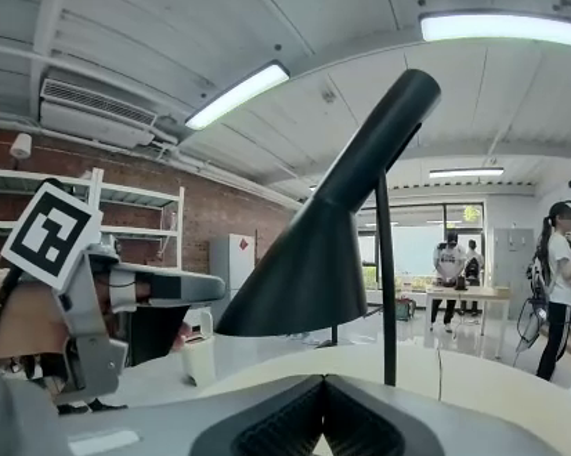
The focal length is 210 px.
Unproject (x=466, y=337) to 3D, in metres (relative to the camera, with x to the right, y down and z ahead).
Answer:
(2.356, 1.354, 1.833)

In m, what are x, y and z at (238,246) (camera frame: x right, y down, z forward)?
(-0.658, 0.248, 2.939)

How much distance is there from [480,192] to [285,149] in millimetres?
3581

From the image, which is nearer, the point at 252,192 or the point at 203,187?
the point at 203,187

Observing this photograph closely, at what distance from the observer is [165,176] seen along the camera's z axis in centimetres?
277.6

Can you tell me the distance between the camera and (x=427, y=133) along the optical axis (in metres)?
2.209

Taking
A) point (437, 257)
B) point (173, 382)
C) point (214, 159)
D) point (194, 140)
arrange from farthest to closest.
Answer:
1. point (214, 159)
2. point (194, 140)
3. point (437, 257)
4. point (173, 382)

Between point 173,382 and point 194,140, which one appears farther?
point 194,140

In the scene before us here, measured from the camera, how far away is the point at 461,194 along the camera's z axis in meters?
3.189

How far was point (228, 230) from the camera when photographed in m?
3.482

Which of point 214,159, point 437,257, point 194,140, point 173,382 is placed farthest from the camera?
point 214,159

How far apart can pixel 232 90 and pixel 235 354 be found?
2396 millimetres

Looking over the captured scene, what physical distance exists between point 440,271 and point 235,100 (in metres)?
3.077

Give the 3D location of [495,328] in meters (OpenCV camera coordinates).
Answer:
(3.120, 1.359, 1.903)

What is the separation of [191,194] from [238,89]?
6.189ft

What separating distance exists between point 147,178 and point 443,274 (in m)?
4.121

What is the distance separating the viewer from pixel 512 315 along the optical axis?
2102mm

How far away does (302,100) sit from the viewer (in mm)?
2100

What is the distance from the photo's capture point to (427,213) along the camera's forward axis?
3722 mm

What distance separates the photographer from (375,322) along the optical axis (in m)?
2.888

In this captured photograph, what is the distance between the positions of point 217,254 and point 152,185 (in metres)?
1.253

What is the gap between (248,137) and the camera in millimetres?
2838
